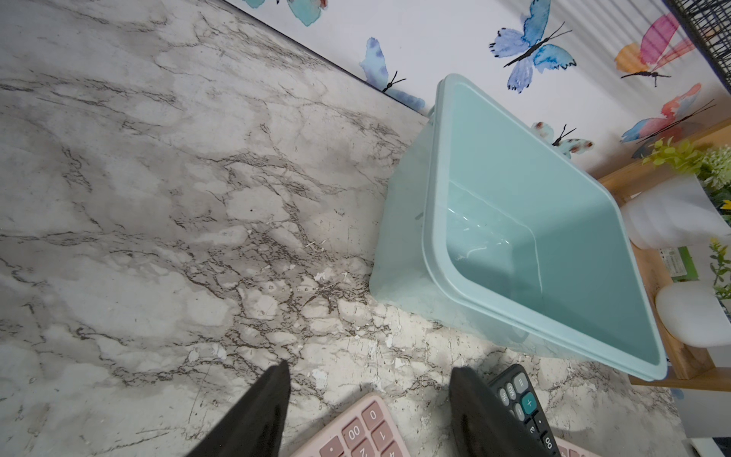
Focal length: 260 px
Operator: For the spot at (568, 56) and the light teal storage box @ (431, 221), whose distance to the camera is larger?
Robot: the spot at (568, 56)
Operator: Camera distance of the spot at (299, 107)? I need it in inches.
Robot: 13.0 inches
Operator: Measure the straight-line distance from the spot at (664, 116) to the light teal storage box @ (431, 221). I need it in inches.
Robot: 23.4 inches
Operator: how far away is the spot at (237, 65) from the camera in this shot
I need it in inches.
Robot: 12.2 inches
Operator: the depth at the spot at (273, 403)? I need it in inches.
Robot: 3.2 inches
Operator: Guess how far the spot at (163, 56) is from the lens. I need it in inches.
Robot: 10.7 inches
